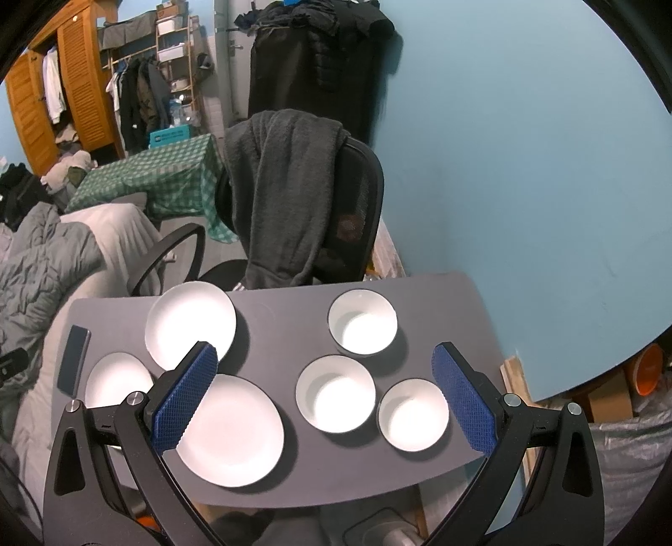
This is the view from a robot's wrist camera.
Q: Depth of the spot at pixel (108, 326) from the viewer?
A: 0.350 metres
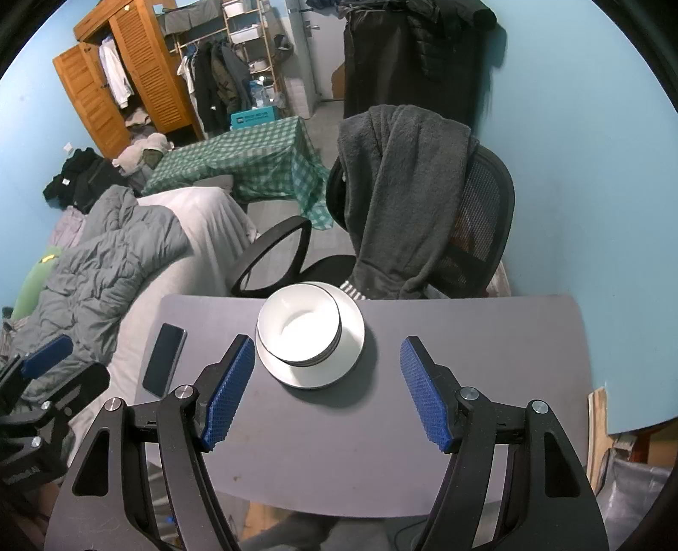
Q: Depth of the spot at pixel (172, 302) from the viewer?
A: 0.461 metres
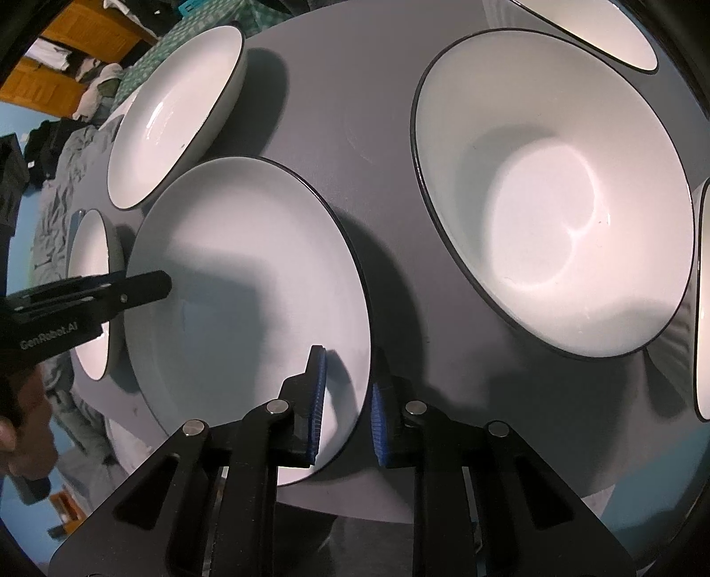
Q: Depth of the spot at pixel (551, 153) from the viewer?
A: 0.089 metres
